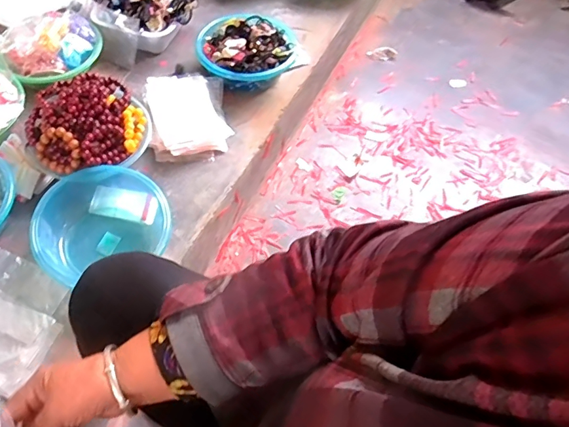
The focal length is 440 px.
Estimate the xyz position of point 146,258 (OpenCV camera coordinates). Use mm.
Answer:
(-161, 52, 490)

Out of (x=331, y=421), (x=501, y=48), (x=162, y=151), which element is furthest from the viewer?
(x=501, y=48)

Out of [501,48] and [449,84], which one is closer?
[449,84]

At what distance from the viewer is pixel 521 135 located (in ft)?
4.425

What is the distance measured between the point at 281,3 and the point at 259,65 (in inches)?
15.17

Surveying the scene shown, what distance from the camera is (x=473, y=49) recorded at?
1558 millimetres

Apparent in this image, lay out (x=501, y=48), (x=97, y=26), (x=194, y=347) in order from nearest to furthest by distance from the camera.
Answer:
(x=194, y=347) → (x=97, y=26) → (x=501, y=48)

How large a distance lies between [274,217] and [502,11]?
48.20 inches

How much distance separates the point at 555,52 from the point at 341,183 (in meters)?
0.932

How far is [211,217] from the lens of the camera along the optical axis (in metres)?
0.817

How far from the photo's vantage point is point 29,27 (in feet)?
2.917

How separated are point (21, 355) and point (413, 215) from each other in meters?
0.904

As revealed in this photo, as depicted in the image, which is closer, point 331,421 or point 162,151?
point 331,421

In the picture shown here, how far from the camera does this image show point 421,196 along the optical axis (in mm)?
1179

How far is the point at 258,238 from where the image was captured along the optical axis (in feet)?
3.350

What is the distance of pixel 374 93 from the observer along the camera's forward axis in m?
1.362

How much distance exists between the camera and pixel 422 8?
1.689 meters

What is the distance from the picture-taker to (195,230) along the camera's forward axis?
794mm

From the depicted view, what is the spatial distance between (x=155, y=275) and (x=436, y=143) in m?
1.003

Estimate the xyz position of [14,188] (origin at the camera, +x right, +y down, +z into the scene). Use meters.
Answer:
(-0.479, -0.044, 0.703)

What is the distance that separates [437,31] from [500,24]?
24.8 centimetres

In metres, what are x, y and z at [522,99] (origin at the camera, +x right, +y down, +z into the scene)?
(0.657, -0.330, 1.444)
